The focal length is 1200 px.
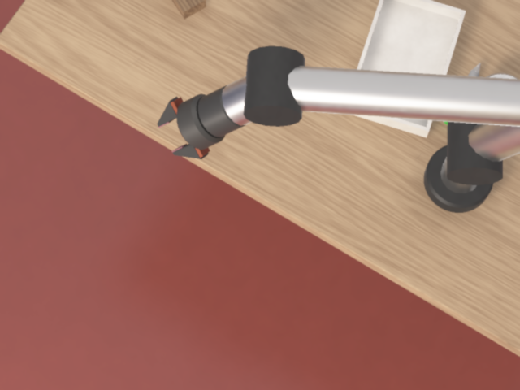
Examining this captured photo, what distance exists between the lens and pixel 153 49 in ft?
6.375

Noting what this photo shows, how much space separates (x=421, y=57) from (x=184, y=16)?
0.388m

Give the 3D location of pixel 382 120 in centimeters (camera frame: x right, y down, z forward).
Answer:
(19.3, -11.7, 189.6)

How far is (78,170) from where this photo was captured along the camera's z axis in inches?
110.34

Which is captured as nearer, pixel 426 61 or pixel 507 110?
pixel 507 110

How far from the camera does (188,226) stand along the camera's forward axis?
2.765 metres

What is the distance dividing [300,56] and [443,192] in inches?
13.81

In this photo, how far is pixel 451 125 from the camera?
172.6cm

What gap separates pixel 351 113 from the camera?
5.315 feet

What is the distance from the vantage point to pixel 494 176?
1714 millimetres

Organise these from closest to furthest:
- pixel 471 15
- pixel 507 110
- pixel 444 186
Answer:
pixel 507 110, pixel 444 186, pixel 471 15

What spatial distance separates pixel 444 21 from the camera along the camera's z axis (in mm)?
1960

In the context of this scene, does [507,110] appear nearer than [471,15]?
Yes

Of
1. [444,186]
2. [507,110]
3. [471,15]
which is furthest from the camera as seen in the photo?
[471,15]

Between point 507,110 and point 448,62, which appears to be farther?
point 448,62

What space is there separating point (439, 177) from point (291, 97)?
0.344 metres

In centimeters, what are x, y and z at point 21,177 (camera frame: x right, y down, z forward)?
(-55.4, -4.1, 279.6)

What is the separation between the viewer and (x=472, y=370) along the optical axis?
267.4 cm

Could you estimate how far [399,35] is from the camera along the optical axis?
6.403ft

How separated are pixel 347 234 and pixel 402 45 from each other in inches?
12.96

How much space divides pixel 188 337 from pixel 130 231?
0.920ft

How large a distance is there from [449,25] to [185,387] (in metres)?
1.097

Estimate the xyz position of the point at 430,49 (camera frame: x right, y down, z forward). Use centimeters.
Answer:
(27.5, -23.6, 194.5)
